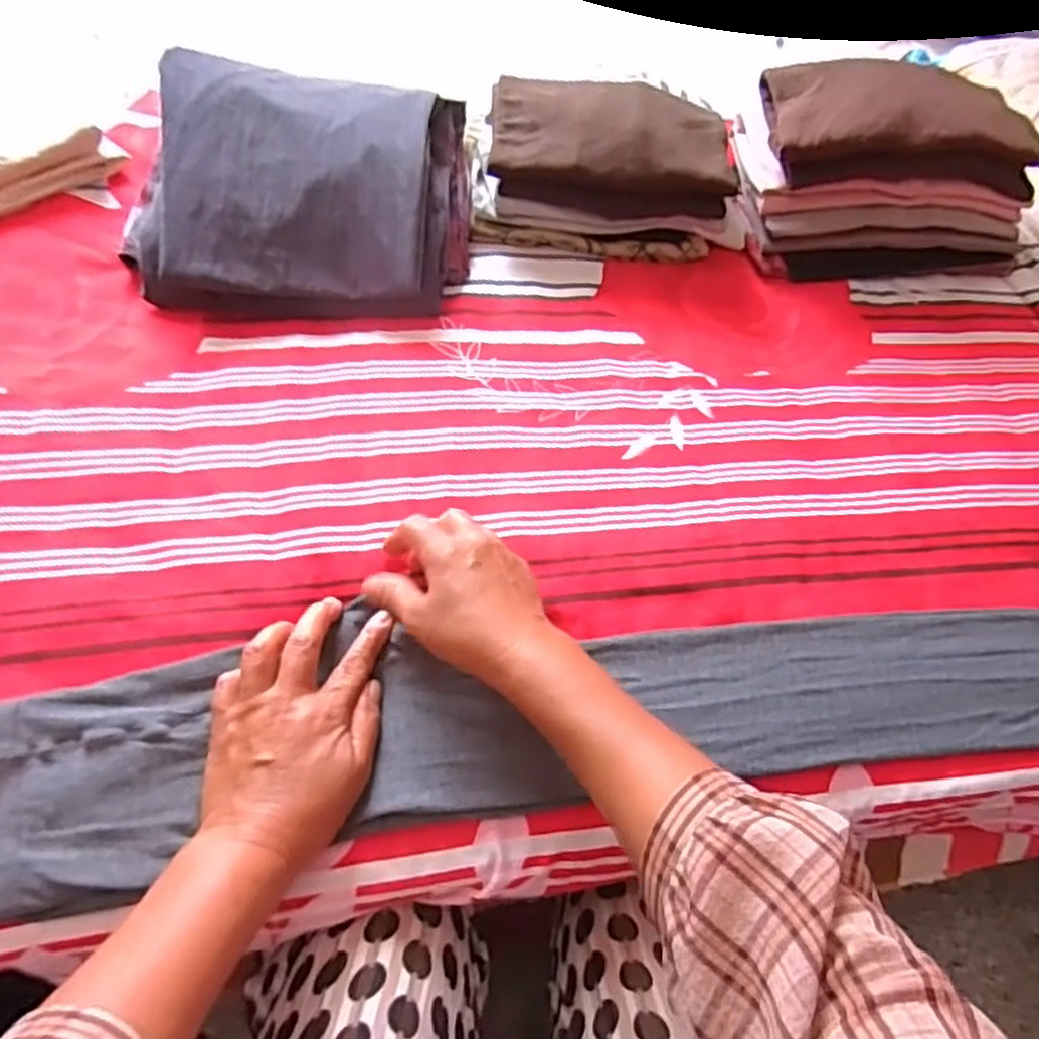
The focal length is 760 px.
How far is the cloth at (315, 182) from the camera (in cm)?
66.8
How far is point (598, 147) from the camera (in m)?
0.720
